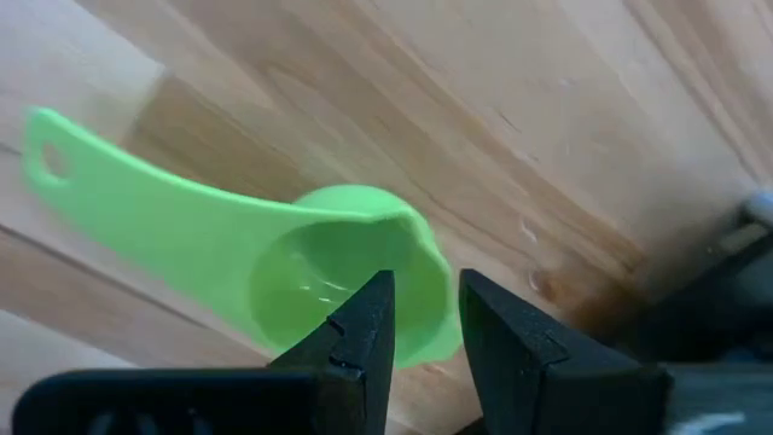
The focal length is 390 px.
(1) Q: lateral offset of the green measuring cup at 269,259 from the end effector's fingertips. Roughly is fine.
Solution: left by 5 cm
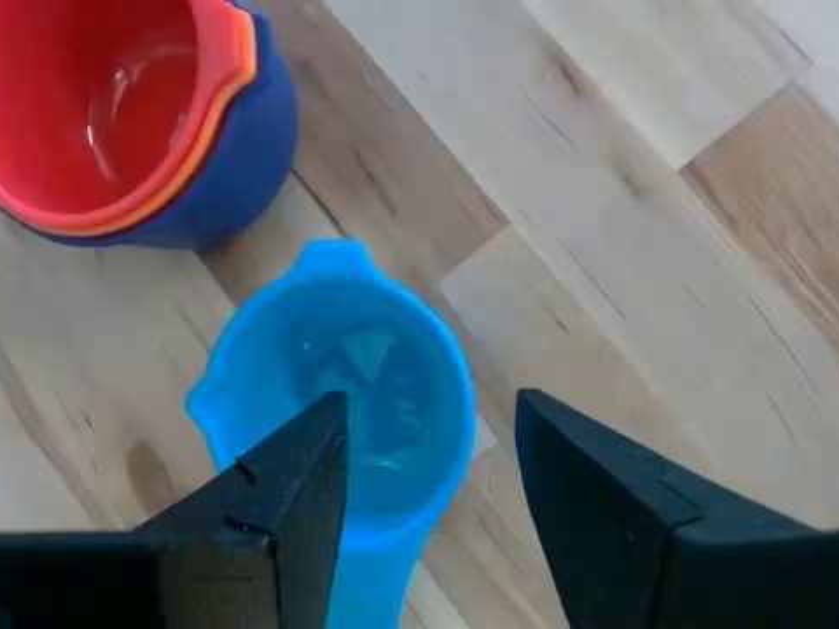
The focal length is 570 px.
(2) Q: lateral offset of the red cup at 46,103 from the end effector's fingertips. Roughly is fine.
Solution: left by 11 cm
